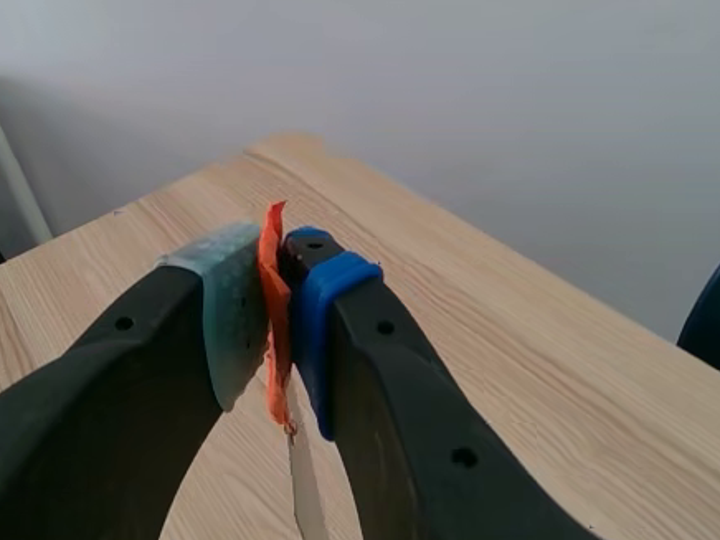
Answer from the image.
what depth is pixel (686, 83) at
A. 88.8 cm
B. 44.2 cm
A
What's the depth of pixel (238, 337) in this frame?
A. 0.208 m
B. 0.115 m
B
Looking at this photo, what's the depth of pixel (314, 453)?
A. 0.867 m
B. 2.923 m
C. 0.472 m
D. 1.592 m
C
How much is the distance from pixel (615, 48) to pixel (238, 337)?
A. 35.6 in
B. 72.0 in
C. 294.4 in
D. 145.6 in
A
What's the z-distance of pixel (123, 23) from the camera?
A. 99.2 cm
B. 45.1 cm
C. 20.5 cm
A
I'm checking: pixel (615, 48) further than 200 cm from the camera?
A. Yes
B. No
B
